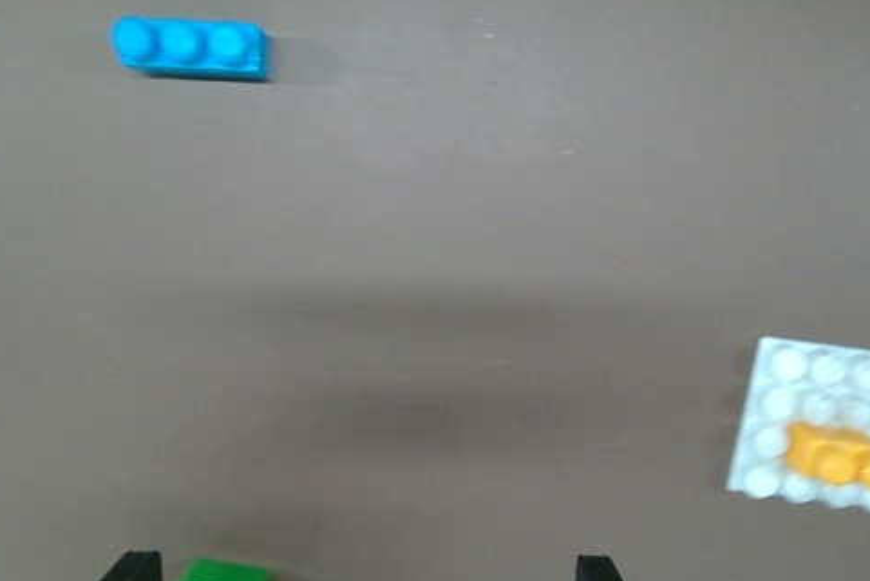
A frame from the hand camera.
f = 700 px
(1) When the blue brick at pixel column 160, row 46 is pulled away from the yellow block at pixel column 838, row 457, which side of the blue brick at pixel column 160, row 46 goes first, left or right?
Solution: left
(2) For someone facing the lens head-on, which arm, right or left, would have to reach across their body to touch the yellow block at pixel column 838, row 457?
Solution: right
